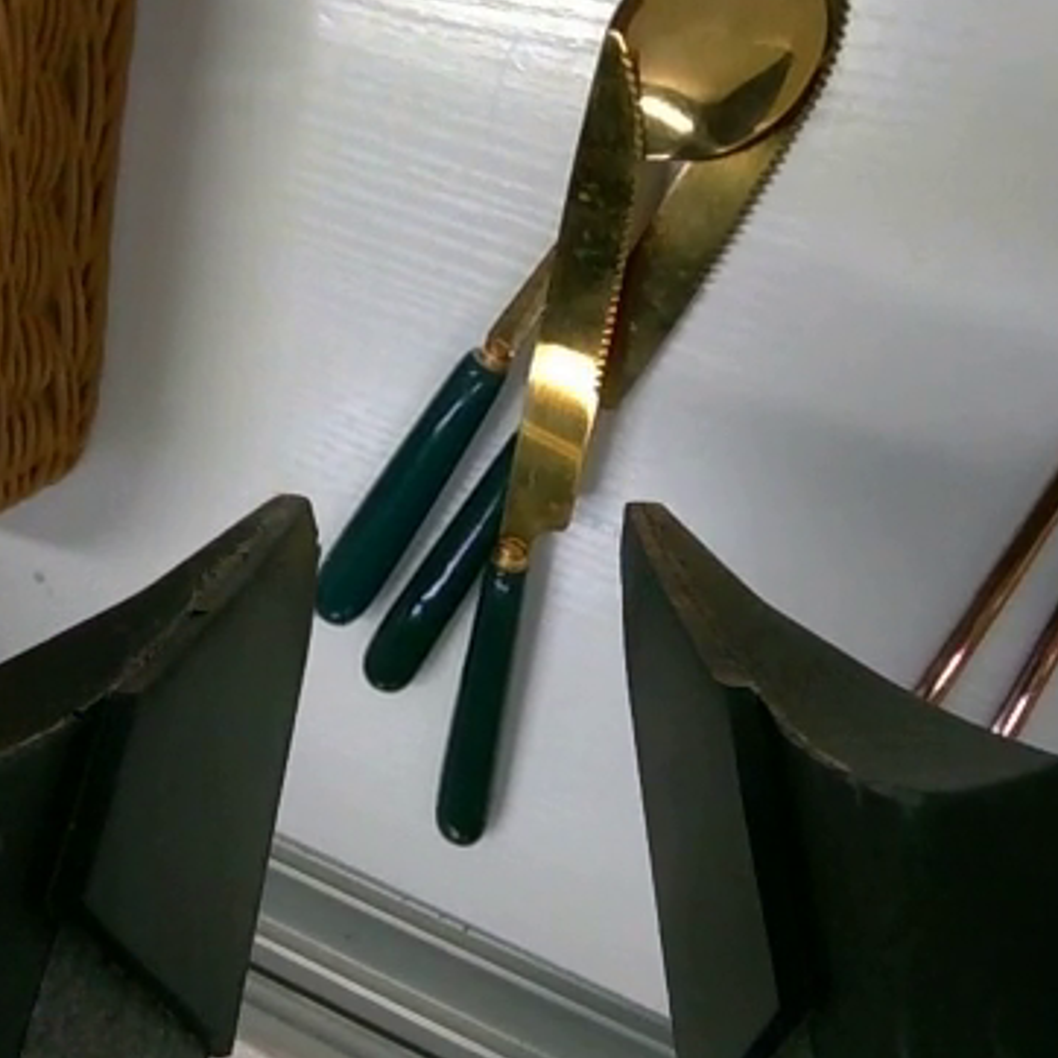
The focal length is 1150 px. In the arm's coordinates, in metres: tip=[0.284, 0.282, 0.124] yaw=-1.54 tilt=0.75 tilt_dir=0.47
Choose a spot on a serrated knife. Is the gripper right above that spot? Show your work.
Serrated knife: pixel (775, 124)
Spot straight below the gripper: (668, 369)
Gap right in the picture ≈ 0.022 m
Gap up in the picture ≈ 0.051 m
Picture right, in the arm's axes = (cos(yaw), sin(yaw)) = (cos(-1.54), sin(-1.54)) = (0.031, -1.000)
Picture up, in the arm's axes = (-sin(yaw), cos(yaw)) = (1.000, 0.031)
Move = gap right * picture right + gap up * picture up = 0.022 * (0.031, -1.000) + 0.051 * (1.000, 0.031) = (0.052, -0.020) m
New position = tip + move = (0.284, 0.282) + (0.052, -0.020) = (0.336, 0.262) m
Distance to move = sqrt(0.052^2 + (-0.020)^2) = 0.056 m
Lined up (within 0.02 m)? 0.056 >= 0.02, so no
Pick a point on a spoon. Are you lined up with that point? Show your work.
Spoon: pixel (717, 36)
Spot straight below the gripper: (668, 369)
Gap right in the picture ≈ 0.010 m
Gap up in the picture ≈ 0.068 m
Picture right, in the arm's axes = (cos(yaw), sin(yaw)) = (cos(-1.54), sin(-1.54)) = (0.031, -1.000)
Picture up, in the arm's axes = (-sin(yaw), cos(yaw)) = (1.000, 0.031)
Move = gap right * picture right + gap up * picture up = 0.010 * (0.031, -1.000) + 0.068 * (1.000, 0.031) = (0.068, -0.008) m
New position = tip + move = (0.284, 0.282) + (0.068, -0.008) = (0.352, 0.274) m
Distance to move = sqrt(0.068^2 + (-0.008)^2) = 0.068 m
Lined up (within 0.02 m)? 0.068 >= 0.02, so no
